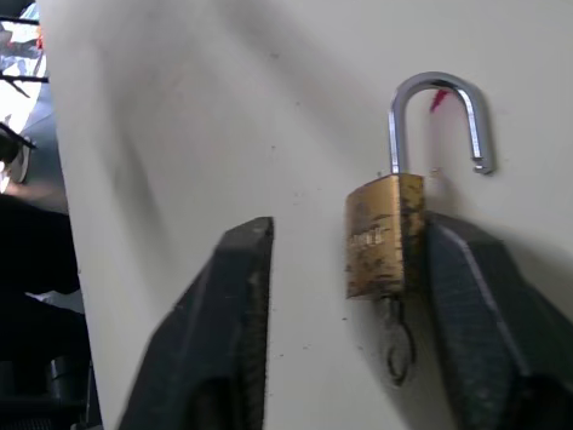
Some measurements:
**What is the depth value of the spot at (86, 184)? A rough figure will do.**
23 centimeters

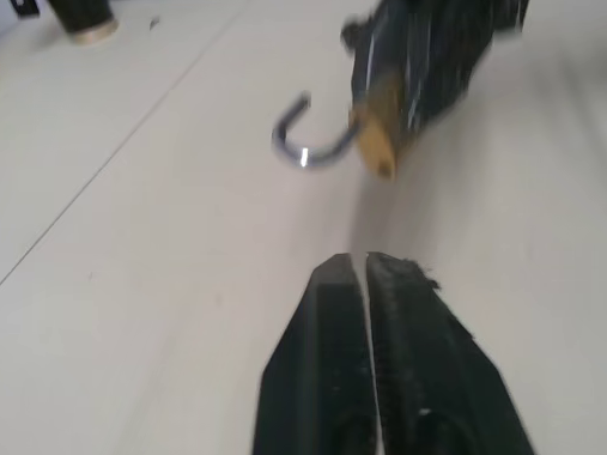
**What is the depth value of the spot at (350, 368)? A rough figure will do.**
6 centimeters

